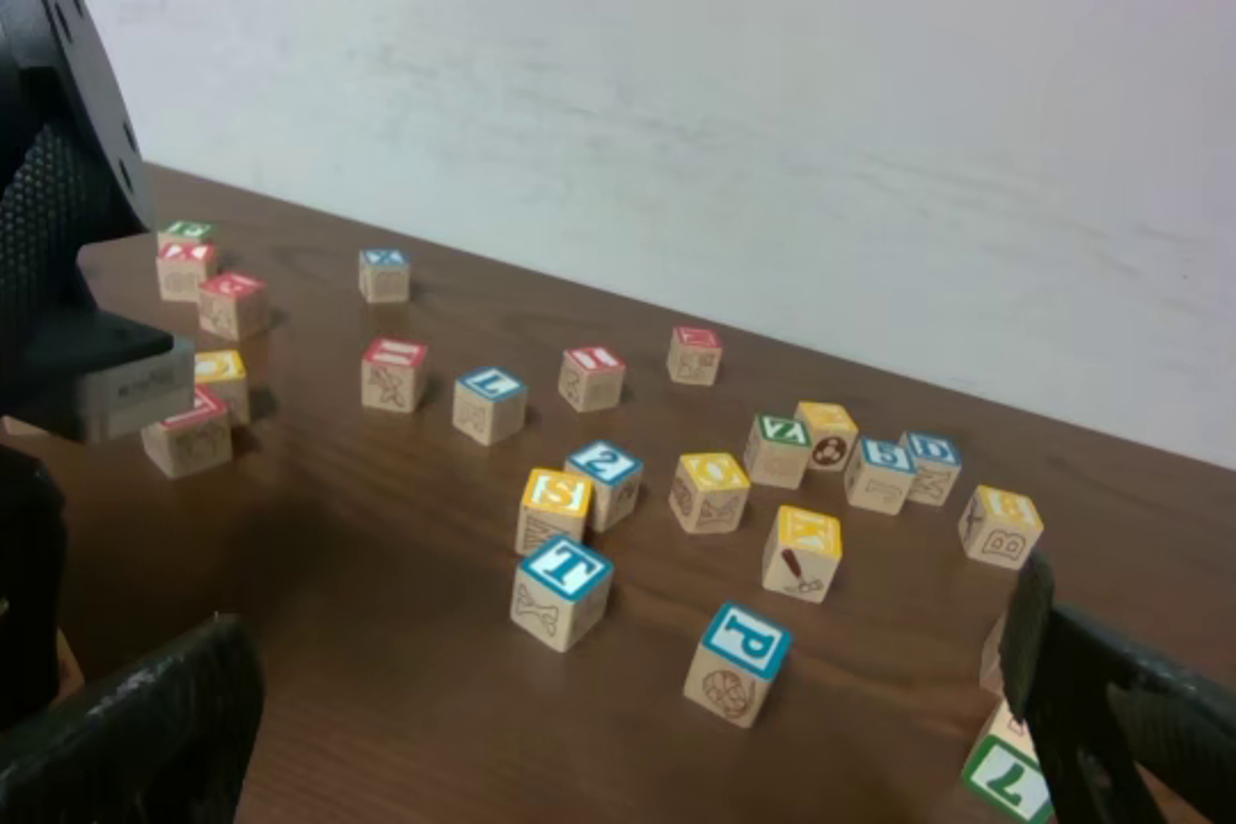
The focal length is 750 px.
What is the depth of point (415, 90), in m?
0.614
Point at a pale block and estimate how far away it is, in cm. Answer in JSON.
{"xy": [712, 484], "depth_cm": 37.6}
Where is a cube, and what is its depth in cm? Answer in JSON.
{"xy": [600, 461], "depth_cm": 37.3}
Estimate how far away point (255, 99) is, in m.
0.659
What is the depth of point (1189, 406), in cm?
56.1
